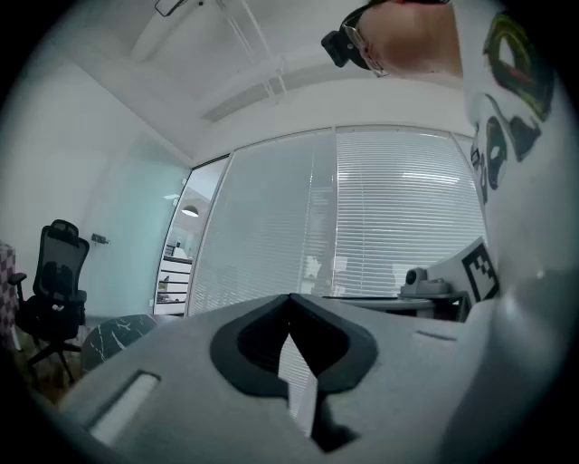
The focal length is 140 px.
Camera-to-surface at (338, 176) range in cm? Answer: 88.8 cm.
Distance of the surface at (294, 173) from the lens in cm? Answer: 103.5 cm.
Please report the distance between the lens and the surface at (242, 187). I need it in cm. Answer: 120.6 cm.
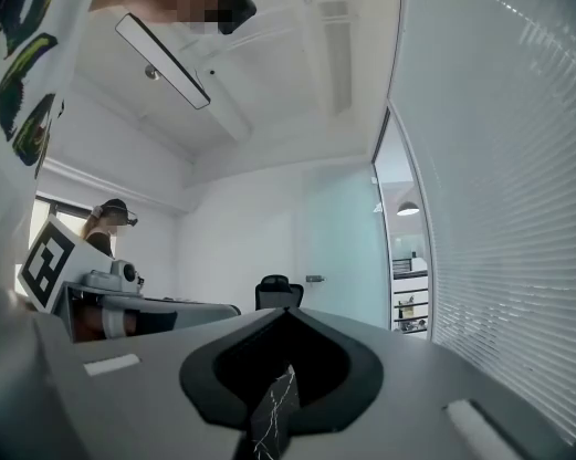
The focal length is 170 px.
Camera-to-surface at (302, 129) range in cm? Answer: 236.1 cm.
Distance of the surface at (272, 232) from the lens in cm? Answer: 215.7 cm.
Please report the distance between the lens and the surface at (312, 283). I need it in cm. Answer: 190.7 cm.
